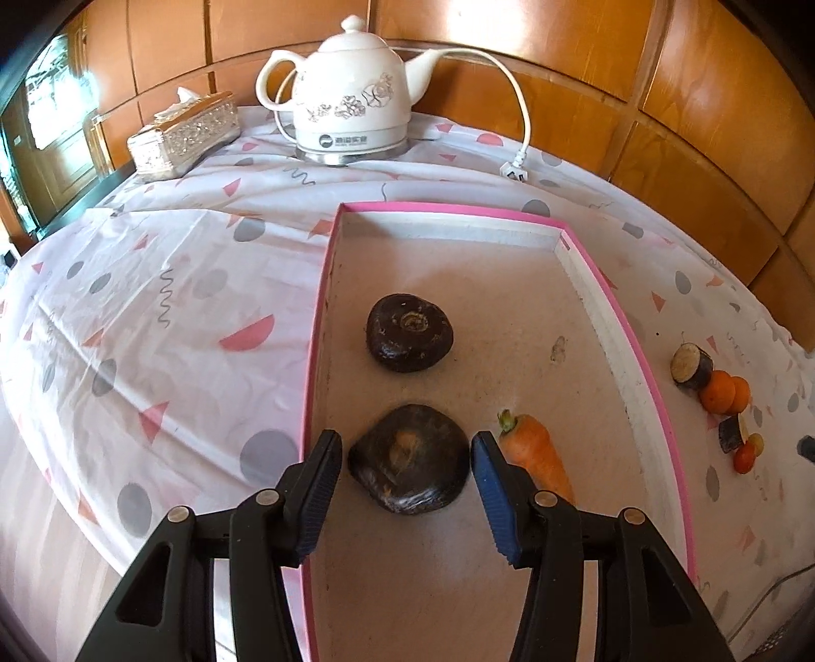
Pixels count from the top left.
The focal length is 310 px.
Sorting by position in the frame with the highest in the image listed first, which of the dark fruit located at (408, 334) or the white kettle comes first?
the white kettle
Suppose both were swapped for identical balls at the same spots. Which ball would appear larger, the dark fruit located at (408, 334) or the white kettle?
the dark fruit
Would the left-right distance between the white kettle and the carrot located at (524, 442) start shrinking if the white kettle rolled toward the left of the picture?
no
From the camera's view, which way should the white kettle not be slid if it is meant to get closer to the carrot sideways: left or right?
left
